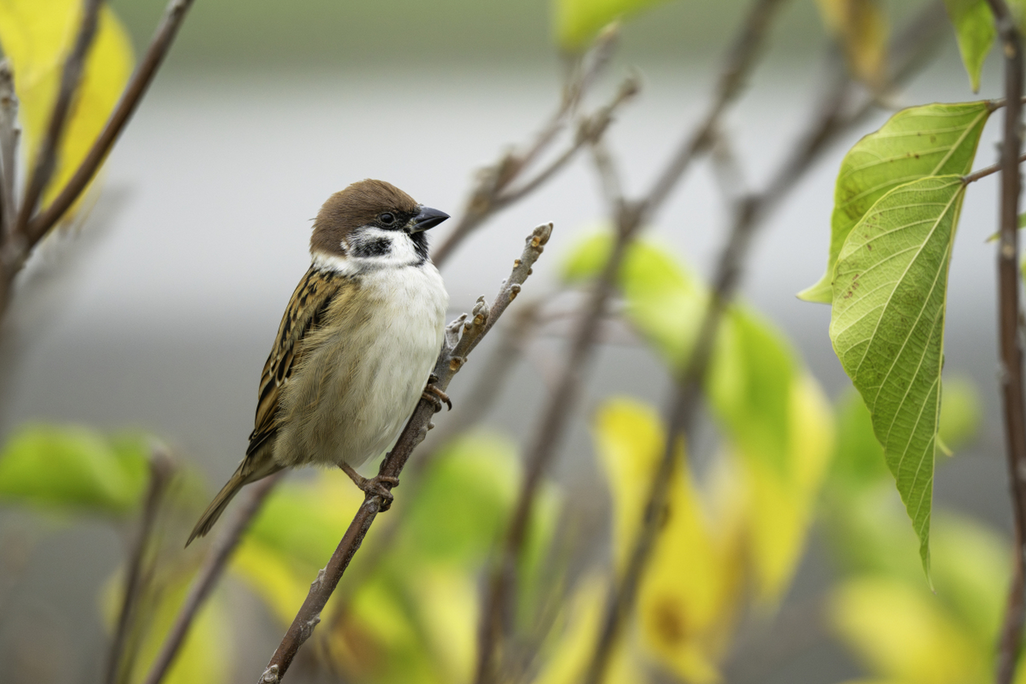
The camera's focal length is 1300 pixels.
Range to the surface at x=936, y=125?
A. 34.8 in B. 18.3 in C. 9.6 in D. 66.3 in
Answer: C.
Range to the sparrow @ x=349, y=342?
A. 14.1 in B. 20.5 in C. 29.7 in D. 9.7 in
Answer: A.
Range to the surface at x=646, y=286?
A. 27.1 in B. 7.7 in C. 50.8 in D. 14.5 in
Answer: D.
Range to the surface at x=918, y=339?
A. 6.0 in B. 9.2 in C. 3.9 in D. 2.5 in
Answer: B.
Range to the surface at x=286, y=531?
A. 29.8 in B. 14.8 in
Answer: B.
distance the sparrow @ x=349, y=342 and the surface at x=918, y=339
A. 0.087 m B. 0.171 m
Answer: B.
